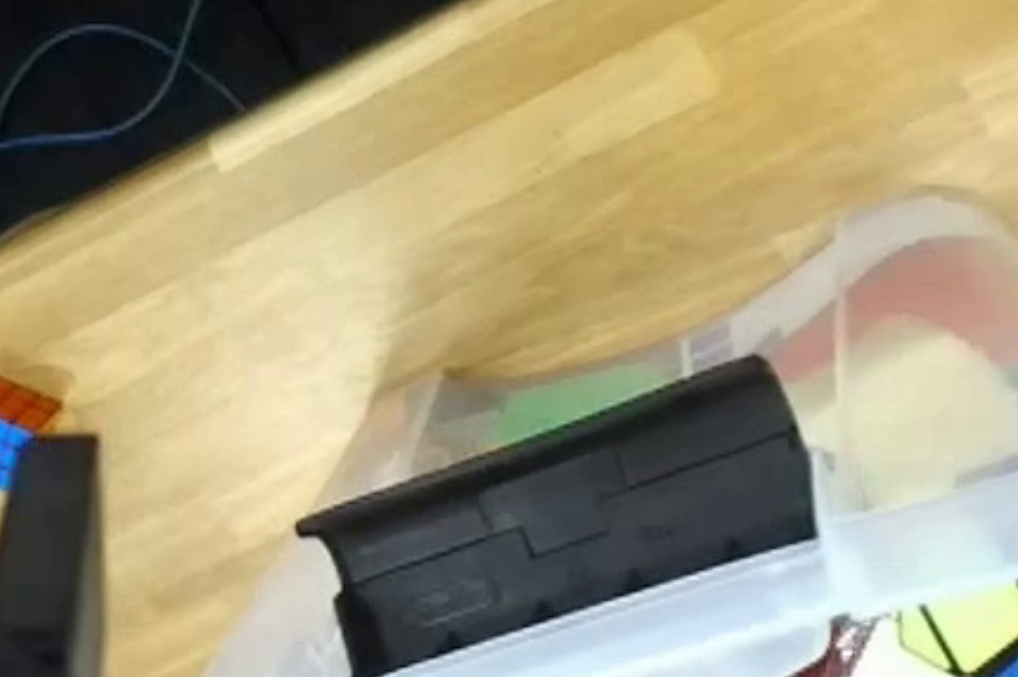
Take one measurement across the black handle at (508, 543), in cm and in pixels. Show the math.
Actual size ≈ 11.3 cm
Edge pixels: (337, 605), (801, 439)
Apparent size = √((801 − 337)² + (605 − 439)²) = 493 px
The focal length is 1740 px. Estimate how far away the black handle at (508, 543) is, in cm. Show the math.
Distance from the camera = focal length × actual size ÷ apparent size = 1740 × 11.3 ÷ 493 = 39.9 cm
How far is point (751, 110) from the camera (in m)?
0.581
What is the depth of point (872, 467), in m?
0.360
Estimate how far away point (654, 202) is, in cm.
59.7
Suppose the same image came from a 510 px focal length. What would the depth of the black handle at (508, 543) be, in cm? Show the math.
Distance from the camera = focal length × actual size ÷ apparent size = 510 × 11.3 ÷ 493 = 11.7 cm
